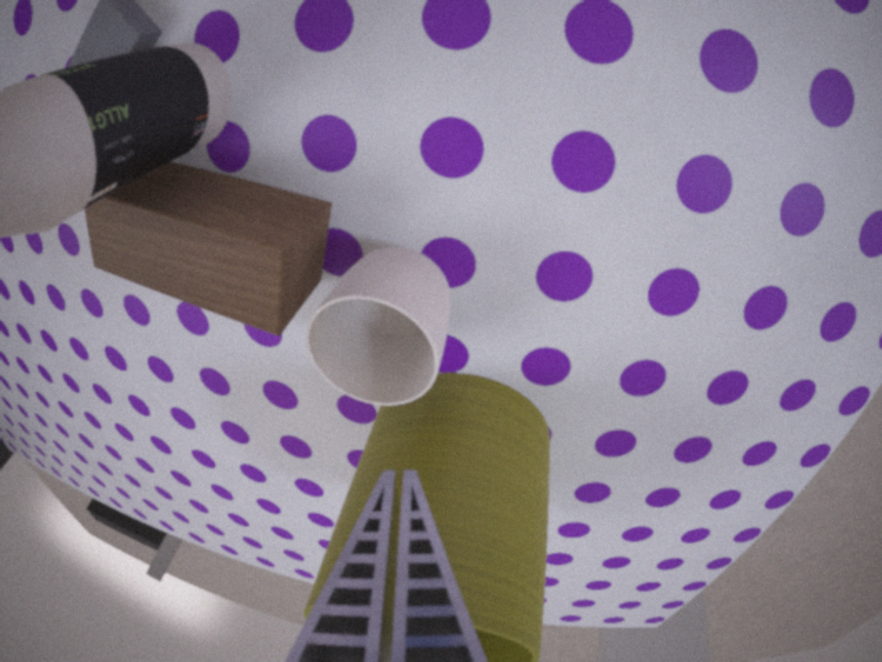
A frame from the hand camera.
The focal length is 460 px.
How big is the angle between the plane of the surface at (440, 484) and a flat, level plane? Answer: 90 deg.
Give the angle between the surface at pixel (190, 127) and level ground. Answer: 90 deg.
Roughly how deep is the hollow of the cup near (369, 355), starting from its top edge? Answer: 3.9 cm.
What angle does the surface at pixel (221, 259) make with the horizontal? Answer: 0 deg.
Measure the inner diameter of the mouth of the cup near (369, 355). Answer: 4.6 cm.
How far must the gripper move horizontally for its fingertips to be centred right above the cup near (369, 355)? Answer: 2.4 cm.
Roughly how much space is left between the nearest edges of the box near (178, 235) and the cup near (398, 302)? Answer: 1.0 cm.
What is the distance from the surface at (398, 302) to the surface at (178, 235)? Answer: 8.2 cm.
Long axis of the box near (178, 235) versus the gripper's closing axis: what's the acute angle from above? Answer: 16 deg.
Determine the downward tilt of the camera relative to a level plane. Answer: 53 deg.
